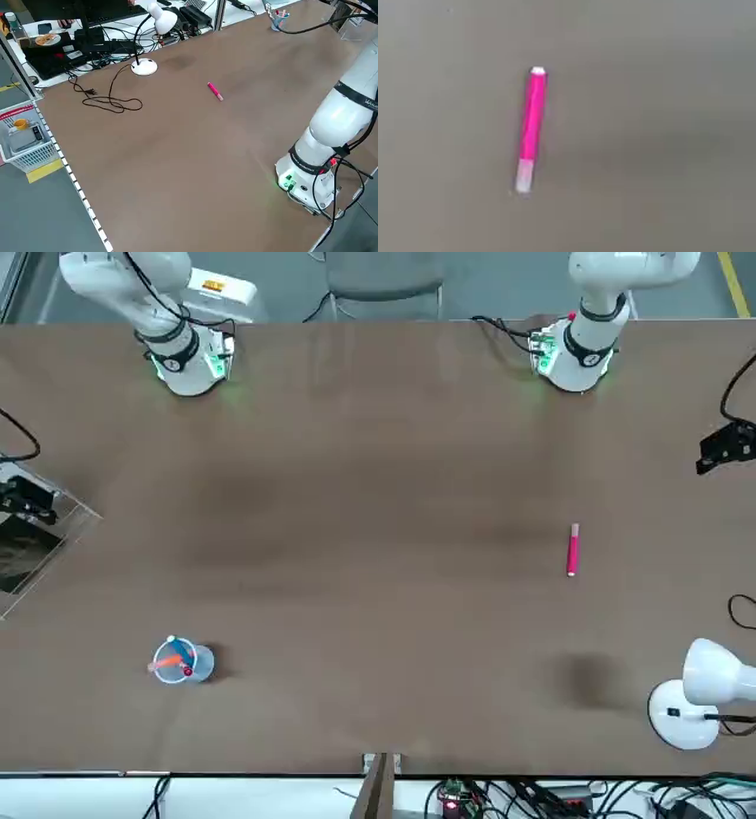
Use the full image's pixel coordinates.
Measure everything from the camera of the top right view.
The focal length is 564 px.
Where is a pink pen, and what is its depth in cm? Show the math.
Position in the image: (529, 129)
Opposite edges: (523, 193), (538, 67)
Apparent span = sqrt((538 - 523)^2 + (193 - 67)^2) = 127 px
Actual span: about 13.3 cm
Depth = focal length * actual span / apparent span = 564 * 13.3 / 127 = 59.1 cm
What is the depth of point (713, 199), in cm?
61.1
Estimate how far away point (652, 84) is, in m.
0.587
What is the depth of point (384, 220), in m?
0.612
